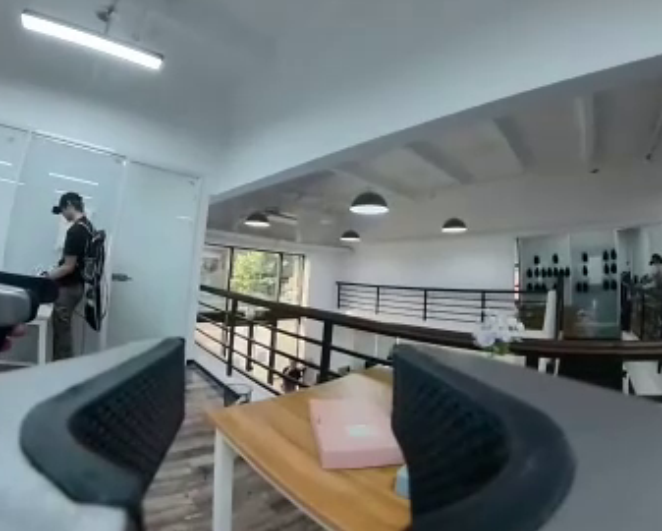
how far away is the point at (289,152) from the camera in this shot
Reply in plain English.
Its depth is about 2.39m.
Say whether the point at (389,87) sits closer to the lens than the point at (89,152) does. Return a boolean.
true
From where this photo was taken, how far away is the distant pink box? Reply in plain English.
It's 0.85m away.
